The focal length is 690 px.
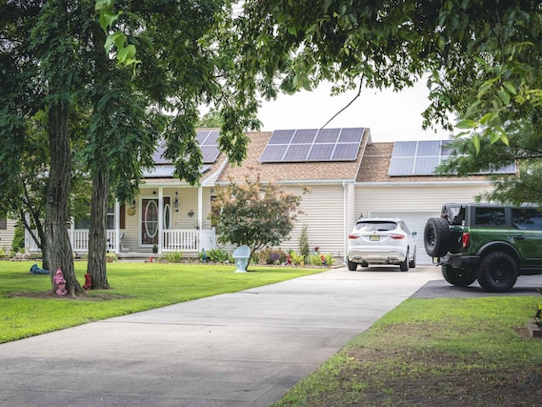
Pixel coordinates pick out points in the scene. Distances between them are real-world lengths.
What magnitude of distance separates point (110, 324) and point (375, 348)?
423cm

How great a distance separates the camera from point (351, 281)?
18593mm

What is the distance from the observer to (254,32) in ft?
20.1

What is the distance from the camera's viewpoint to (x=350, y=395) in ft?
18.3

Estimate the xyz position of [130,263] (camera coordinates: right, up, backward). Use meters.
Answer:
(-5.32, -2.27, -26.15)

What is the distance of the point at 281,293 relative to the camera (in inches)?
596

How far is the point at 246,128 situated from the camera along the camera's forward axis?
16.8m

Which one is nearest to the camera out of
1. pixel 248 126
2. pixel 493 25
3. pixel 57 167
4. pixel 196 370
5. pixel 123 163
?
pixel 493 25

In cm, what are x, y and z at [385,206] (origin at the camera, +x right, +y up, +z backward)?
(467, -12, -2825)

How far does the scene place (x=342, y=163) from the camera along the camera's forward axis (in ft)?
95.9

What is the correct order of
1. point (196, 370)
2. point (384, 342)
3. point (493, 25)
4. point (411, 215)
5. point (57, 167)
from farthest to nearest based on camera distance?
point (411, 215) → point (57, 167) → point (384, 342) → point (196, 370) → point (493, 25)

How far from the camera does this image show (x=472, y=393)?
543 cm

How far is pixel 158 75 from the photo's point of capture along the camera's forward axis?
13.4 metres

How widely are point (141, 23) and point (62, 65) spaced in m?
2.07

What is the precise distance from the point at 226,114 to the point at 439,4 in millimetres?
10458

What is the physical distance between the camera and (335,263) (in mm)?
26654

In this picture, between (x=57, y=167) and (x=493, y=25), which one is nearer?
(x=493, y=25)

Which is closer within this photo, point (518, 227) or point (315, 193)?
point (518, 227)

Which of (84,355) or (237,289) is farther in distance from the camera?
(237,289)

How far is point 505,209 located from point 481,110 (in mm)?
11949

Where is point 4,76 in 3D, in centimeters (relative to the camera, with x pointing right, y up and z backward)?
(-470, 223, -1223)

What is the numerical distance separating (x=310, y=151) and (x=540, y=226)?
16.4m

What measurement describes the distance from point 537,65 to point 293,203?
63.0 ft
